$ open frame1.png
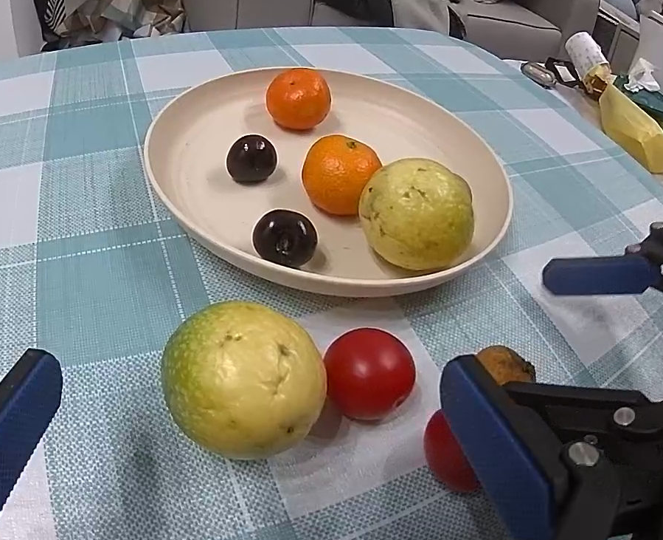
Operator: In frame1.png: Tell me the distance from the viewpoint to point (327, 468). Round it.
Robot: about 6 in
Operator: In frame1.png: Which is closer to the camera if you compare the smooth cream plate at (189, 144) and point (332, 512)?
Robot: point (332, 512)
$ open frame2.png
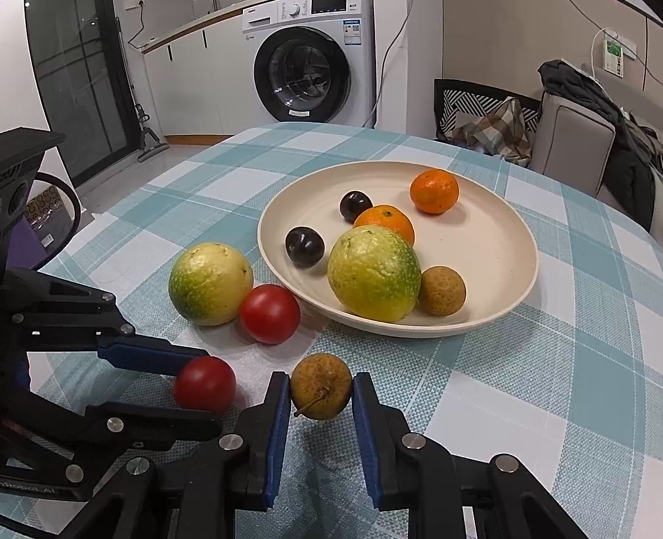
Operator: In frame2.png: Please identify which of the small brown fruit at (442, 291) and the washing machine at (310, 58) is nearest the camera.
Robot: the small brown fruit
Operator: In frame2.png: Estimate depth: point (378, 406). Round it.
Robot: about 4 in
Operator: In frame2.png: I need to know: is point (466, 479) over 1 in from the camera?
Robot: yep
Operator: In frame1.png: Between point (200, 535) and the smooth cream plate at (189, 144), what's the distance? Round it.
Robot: about 8 in
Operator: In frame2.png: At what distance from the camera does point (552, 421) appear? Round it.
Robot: about 5 in
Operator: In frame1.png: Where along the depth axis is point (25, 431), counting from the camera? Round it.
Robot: about 3 in
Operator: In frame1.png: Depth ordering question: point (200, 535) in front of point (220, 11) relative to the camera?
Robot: yep
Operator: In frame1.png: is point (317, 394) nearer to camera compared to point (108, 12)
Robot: yep
